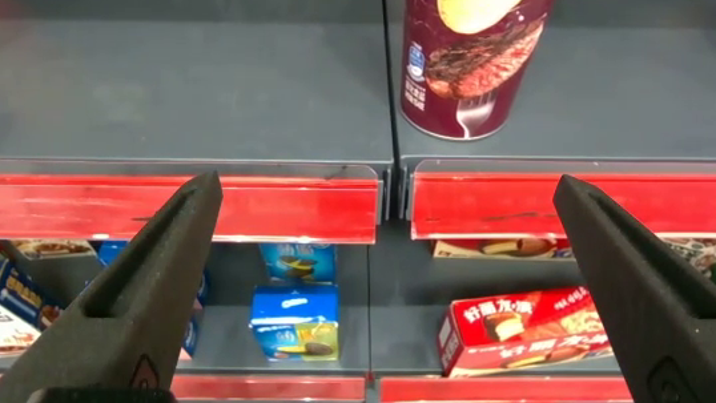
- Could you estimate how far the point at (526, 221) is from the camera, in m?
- I'd estimate 0.245 meters.
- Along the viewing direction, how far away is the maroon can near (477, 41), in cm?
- It's 19.5 centimeters away.
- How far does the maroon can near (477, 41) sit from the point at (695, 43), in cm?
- The distance is about 21.2 centimeters.
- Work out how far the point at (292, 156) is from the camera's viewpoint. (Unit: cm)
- Roughly 23.6 centimeters from the viewpoint.
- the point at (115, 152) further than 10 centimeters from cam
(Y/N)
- Y.
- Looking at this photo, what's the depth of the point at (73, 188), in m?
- That's 0.234 meters.
